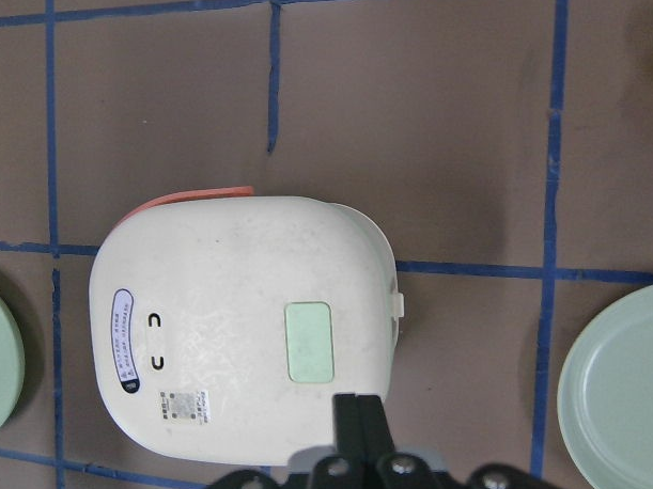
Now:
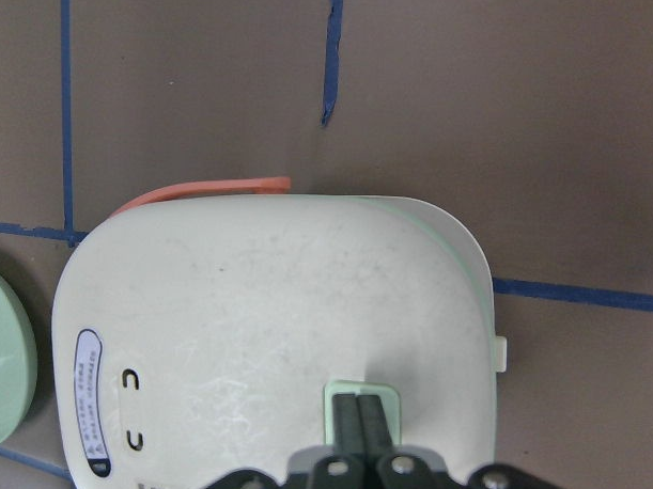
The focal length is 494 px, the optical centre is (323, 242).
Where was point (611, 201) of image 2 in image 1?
[472, 201]
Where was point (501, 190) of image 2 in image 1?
[399, 197]
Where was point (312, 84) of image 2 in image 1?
[259, 123]
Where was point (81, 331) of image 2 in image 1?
[117, 291]
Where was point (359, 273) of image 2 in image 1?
[303, 237]
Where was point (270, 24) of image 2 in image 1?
[226, 77]
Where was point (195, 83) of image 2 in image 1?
[165, 122]
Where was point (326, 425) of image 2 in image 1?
[287, 331]
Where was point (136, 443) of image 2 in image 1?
[158, 364]
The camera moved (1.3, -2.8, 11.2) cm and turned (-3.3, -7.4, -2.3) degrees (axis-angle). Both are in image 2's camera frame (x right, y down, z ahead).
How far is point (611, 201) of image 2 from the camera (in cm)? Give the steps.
Same point in image 1: (472, 201)
Lens distortion: small
Without the rotation = (472, 201) rotated by (3.3, 7.4, 2.3) degrees = (548, 177)
Shift in x = 548 - 611 = -63 px
Pixels from centre = 548 - 323 = 225 px
Depth = (focal length × move right - pixels from centre × move ahead) / shift = (494 × 1.3 - 225 × 11.2) / (-63) = (642.2 - 2520) / (-63) = -1877.8 / (-63) = 29.8 cm
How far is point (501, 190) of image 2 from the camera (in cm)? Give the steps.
Same point in image 1: (399, 197)
Lens distortion: small
Without the rotation = (399, 197) rotated by (3.3, 7.4, 2.3) degrees = (469, 171)
Shift in x = 469 - 501 = -32 px
Pixels from centre = 469 - 323 = 146 px
Depth = (focal length × move right - pixels from centre × move ahead) / shift = (494 × 1.3 - 146 × 11.2) / (-32) = (642.2 - 1635.2) / (-32) = -993 / (-32) = 31.0 cm
